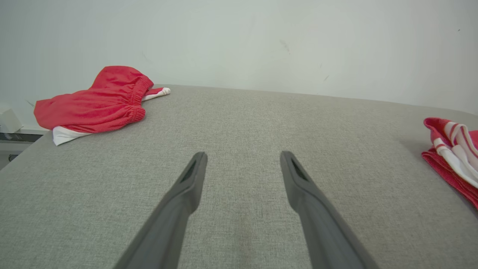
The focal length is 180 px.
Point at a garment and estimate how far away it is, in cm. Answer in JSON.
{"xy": [90, 111], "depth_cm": 25.5}
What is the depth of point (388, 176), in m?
0.220
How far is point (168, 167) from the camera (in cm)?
21.3
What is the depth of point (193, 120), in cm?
29.0
